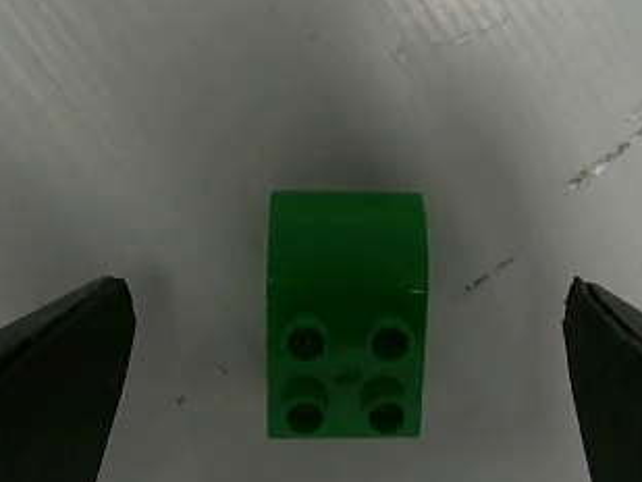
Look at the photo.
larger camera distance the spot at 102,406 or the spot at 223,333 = the spot at 223,333
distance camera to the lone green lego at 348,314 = 15.8 cm
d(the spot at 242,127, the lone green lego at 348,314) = 4.4 cm
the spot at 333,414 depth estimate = 16.6 cm
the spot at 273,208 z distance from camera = 16.6 cm
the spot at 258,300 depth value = 17.9 cm
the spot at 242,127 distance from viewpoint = 16.7 cm
